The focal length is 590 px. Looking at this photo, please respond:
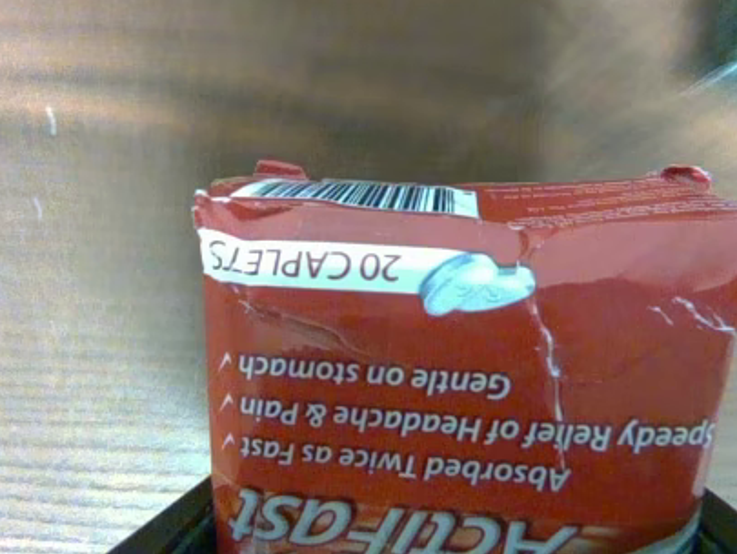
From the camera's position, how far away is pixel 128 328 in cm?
14.8

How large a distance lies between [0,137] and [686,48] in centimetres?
16.5

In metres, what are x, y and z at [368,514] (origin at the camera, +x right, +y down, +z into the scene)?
(0.000, 0.026, 0.066)

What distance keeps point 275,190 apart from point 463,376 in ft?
0.094

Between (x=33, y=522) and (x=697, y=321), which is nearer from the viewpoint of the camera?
(x=697, y=321)

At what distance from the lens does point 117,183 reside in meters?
0.146

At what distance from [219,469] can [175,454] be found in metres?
0.088

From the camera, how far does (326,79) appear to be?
142 mm

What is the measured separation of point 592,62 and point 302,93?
0.070 metres

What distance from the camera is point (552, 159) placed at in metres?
0.140

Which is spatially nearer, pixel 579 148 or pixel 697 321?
pixel 697 321

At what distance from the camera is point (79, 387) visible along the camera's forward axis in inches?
5.87

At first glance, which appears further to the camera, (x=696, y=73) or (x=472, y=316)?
(x=696, y=73)

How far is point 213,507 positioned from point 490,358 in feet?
0.137

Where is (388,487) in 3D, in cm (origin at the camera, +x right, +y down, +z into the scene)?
(0.2, 2.3, 6.5)

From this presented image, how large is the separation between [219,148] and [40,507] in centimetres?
9.7

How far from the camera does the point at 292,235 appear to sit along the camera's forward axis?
63 mm

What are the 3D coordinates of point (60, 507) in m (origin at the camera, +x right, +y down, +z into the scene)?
(-0.074, 0.056, 0.151)

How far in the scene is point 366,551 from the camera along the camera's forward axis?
6.7 cm

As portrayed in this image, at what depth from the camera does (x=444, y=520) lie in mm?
65

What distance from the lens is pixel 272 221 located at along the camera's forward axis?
0.063m
